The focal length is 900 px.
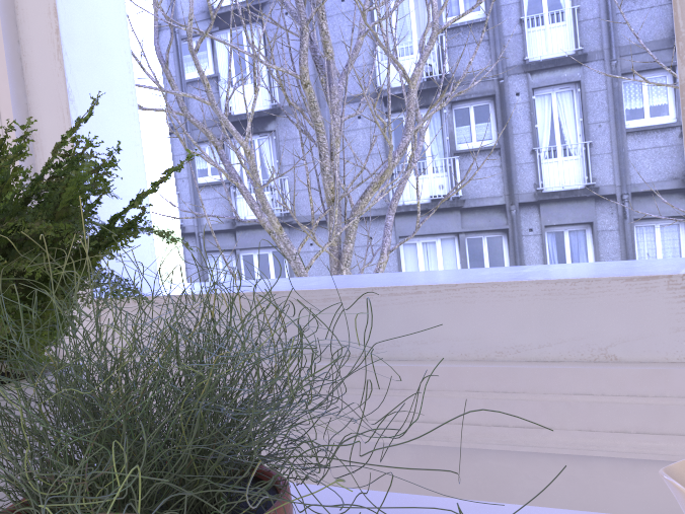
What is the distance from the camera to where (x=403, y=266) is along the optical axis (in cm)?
500

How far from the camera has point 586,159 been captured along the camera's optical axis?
4.44 meters

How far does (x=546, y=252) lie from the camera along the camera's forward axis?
4.60 m

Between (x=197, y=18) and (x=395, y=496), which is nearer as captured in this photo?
(x=395, y=496)

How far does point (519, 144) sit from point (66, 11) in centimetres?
331

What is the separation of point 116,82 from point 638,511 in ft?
3.86

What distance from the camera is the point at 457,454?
1.25 m

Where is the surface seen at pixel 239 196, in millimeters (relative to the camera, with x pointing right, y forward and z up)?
(-634, 5510, 374)

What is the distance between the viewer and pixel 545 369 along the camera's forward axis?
1.17 metres

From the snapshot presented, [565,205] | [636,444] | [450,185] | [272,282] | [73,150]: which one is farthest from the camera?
[450,185]

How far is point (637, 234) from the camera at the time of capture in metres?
4.37

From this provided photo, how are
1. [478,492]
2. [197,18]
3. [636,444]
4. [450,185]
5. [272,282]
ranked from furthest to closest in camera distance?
[197,18] → [450,185] → [272,282] → [478,492] → [636,444]

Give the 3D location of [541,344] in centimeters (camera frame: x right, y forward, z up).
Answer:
(26, 121, -12)

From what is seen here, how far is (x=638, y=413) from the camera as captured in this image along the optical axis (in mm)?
1115

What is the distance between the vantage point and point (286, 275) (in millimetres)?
5406

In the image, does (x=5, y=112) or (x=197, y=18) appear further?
(x=197, y=18)

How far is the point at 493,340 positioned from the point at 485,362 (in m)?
0.03

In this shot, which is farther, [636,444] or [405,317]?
[405,317]

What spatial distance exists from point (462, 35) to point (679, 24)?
146 inches

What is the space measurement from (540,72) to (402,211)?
3.41 feet

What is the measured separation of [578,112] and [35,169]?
3313 millimetres

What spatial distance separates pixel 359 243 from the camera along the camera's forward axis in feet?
16.8

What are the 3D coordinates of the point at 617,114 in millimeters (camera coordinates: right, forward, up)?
(1309, 4346, 681)
